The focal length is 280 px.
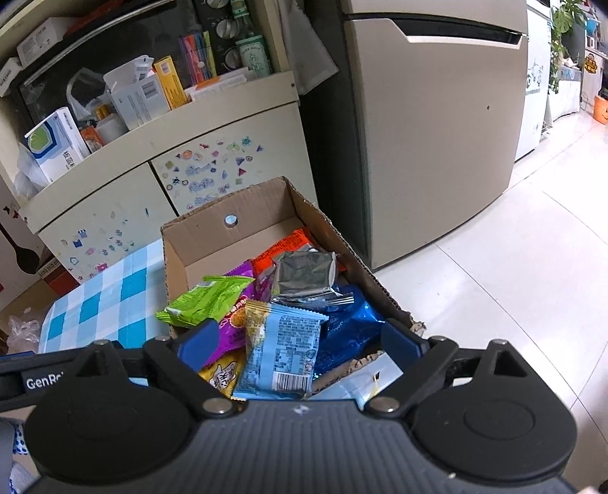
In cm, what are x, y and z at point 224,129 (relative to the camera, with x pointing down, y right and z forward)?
(-20.0, -12.1, 40.7)

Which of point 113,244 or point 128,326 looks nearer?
point 128,326

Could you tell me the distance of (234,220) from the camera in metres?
0.386

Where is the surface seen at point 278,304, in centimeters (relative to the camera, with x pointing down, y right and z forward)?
(4.0, -1.8, 22.8)

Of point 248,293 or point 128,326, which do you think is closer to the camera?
point 248,293

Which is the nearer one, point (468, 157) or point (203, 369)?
point (203, 369)

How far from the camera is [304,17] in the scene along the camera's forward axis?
13.99 inches

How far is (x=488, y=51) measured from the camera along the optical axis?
0.363 meters

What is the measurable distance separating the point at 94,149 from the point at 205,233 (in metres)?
0.252

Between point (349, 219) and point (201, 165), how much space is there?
1.176 feet

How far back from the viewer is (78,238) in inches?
15.42

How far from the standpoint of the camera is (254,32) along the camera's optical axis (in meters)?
0.357

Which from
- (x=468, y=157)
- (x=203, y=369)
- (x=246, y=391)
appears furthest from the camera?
(x=468, y=157)

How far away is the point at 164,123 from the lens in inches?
14.15

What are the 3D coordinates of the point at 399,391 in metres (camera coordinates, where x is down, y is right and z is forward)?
(0.033, 0.024, 0.060)

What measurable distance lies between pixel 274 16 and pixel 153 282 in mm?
463

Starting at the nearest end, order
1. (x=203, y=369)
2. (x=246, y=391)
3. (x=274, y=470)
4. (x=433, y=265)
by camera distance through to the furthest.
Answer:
(x=274, y=470) < (x=246, y=391) < (x=203, y=369) < (x=433, y=265)

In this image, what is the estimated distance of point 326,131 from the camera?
545 millimetres

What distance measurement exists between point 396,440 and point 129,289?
464 millimetres

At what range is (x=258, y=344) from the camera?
0.696ft

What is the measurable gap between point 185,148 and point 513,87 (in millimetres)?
756

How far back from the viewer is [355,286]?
26.7cm

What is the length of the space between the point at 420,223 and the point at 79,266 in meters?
0.730
